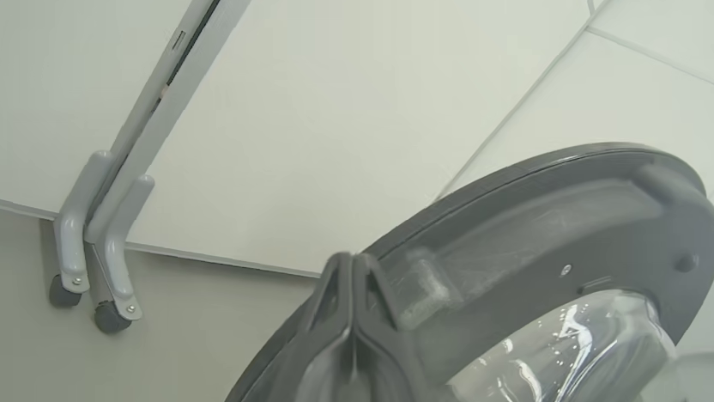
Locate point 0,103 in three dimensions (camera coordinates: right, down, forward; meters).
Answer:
(-0.554, -0.153, 0.627)

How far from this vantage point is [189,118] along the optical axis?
2.522 ft

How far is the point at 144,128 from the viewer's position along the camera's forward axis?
2.465ft

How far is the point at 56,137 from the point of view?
695mm

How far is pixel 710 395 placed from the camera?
391 mm

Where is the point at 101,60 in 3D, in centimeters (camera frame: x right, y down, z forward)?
(-41.3, -22.8, 67.0)

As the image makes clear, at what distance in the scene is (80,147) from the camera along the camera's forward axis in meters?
0.72

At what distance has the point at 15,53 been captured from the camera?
604 millimetres

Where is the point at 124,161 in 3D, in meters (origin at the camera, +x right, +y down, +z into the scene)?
(-0.431, -0.074, 0.766)

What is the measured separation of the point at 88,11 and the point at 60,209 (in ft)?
1.18

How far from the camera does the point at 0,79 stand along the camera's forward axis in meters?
0.61

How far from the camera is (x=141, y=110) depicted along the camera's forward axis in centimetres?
73.9

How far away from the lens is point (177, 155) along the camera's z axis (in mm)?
791
